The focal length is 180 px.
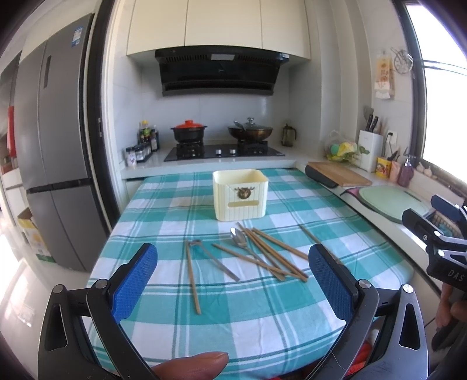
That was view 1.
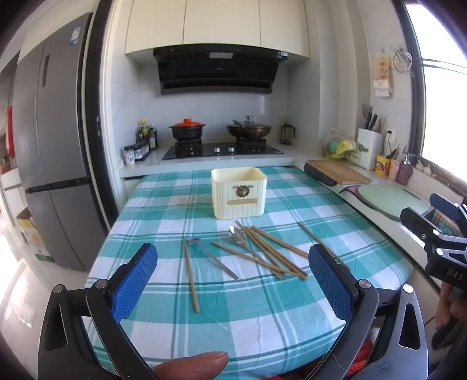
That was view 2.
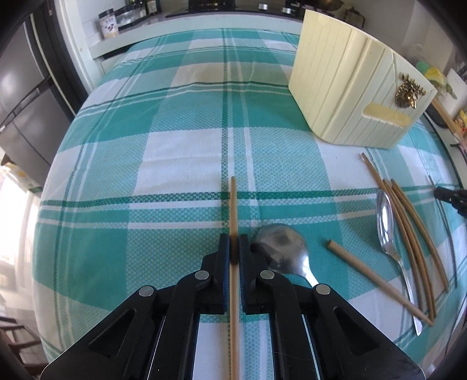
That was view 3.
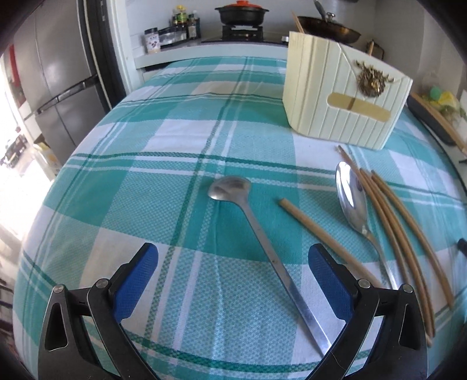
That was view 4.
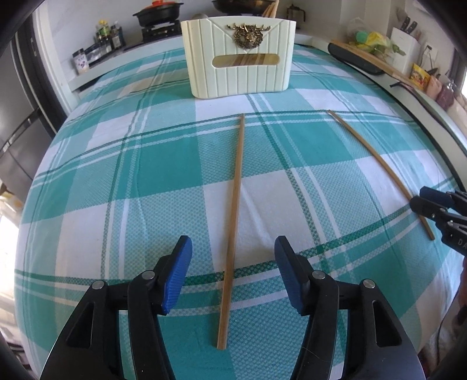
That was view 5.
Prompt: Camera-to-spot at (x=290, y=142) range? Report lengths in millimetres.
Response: The distance from the camera to the spot at (x=290, y=142) is 184mm.

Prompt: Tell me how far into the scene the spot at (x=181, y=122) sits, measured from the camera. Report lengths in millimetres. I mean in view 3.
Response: The spot at (x=181, y=122) lies at roughly 178mm from the camera.

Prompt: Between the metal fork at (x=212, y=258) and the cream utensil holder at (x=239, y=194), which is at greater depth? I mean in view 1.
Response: When the metal fork at (x=212, y=258) and the cream utensil holder at (x=239, y=194) are compared by camera distance, the farther is the cream utensil holder.

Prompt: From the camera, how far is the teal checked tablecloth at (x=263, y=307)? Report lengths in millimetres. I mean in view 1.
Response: From where the picture was taken, the teal checked tablecloth at (x=263, y=307) is about 287mm away.

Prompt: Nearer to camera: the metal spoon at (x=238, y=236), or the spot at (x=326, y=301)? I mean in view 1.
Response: The nearer to the camera, of the metal spoon at (x=238, y=236) and the spot at (x=326, y=301), is the spot at (x=326, y=301).

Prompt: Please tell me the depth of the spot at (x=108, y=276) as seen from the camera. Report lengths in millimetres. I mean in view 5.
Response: The z-distance from the camera to the spot at (x=108, y=276) is 111mm.

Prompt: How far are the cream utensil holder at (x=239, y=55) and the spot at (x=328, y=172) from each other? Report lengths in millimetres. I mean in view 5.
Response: The straight-line distance between the cream utensil holder at (x=239, y=55) and the spot at (x=328, y=172) is 188mm.

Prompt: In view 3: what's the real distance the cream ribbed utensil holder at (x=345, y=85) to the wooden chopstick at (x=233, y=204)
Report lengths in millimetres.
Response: Taking depth into account, the cream ribbed utensil holder at (x=345, y=85) and the wooden chopstick at (x=233, y=204) are 141mm apart.

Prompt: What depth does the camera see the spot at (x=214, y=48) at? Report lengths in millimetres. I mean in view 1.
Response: From the lens, the spot at (x=214, y=48) is about 851mm away.

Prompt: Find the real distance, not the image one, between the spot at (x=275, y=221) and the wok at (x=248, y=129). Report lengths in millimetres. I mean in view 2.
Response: Straight-line distance, the spot at (x=275, y=221) to the wok at (x=248, y=129): 727mm.

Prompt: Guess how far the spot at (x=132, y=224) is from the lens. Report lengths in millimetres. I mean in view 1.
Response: As far as I can tell, the spot at (x=132, y=224) is 520mm from the camera.

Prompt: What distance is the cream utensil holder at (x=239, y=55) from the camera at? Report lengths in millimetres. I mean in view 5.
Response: The image puts the cream utensil holder at (x=239, y=55) at a depth of 191mm.

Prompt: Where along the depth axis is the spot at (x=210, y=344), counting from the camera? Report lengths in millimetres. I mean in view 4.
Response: The image puts the spot at (x=210, y=344) at a depth of 85mm.

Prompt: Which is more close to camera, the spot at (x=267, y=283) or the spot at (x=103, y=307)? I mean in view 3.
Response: Weighing the spot at (x=267, y=283) against the spot at (x=103, y=307) for camera distance, the nearer is the spot at (x=267, y=283).

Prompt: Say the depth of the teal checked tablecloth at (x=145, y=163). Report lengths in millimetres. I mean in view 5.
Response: As far as I can tell, the teal checked tablecloth at (x=145, y=163) is 174mm from the camera.

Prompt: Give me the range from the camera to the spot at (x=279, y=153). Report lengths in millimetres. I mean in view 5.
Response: Looking through the camera, the spot at (x=279, y=153) is about 175mm away.

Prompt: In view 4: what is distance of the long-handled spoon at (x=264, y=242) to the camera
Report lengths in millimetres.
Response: The depth at the long-handled spoon at (x=264, y=242) is 128mm.

